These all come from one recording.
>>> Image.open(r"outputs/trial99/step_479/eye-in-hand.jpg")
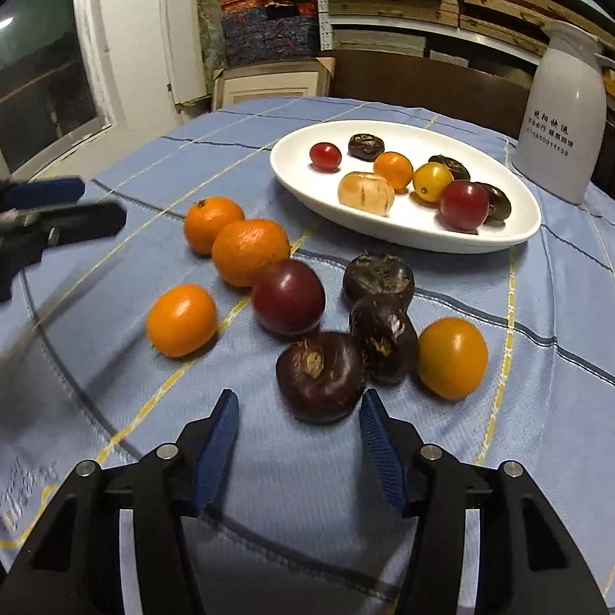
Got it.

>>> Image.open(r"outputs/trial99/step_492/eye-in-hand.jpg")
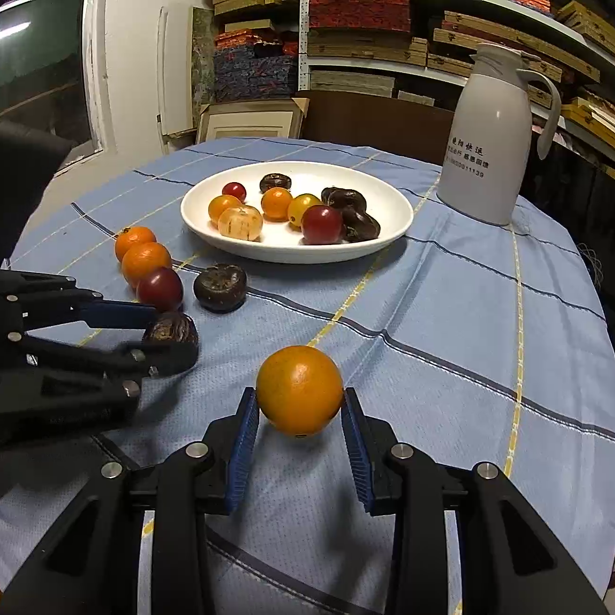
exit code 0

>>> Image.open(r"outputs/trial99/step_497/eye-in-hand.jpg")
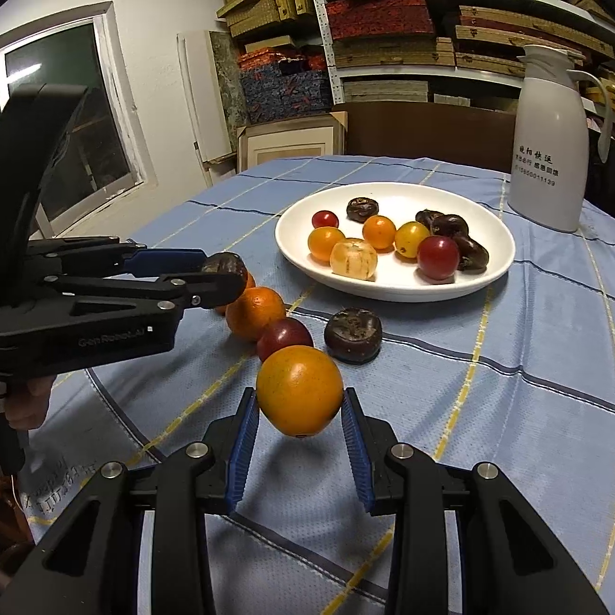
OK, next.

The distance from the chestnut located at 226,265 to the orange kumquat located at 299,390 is 0.105 metres.
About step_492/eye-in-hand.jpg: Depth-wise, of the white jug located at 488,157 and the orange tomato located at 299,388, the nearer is the orange tomato.
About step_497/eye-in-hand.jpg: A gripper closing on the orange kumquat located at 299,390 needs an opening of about 0.035 metres.
